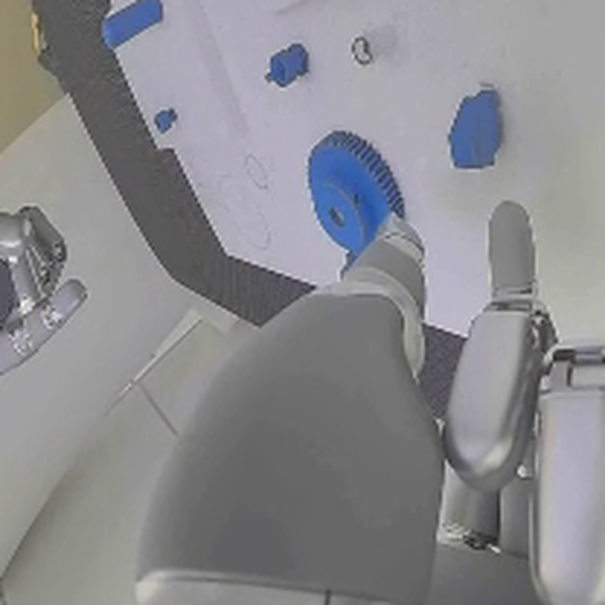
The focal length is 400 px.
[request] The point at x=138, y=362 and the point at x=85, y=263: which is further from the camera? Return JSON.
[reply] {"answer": "point at x=138, y=362"}
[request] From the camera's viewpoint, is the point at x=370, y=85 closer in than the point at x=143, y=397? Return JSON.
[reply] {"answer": true}
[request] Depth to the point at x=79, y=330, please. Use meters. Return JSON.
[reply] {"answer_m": 1.37}
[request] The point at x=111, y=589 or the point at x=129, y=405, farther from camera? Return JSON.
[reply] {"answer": "point at x=129, y=405"}
